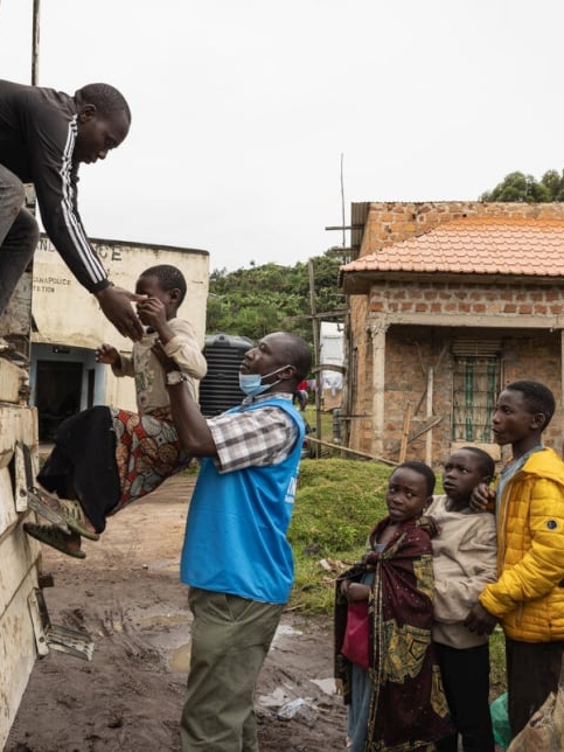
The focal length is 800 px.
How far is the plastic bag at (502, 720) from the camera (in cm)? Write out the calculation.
Edge pixels: (498, 696), (504, 748)
Physical size ≈ 21.5 cm
Size in the image = √((504 - 498)² + (748 - 696)²) = 52 px
Depth = focal length · physical size / size in the image = 800 · 21.5 / 52 = 330.8 cm
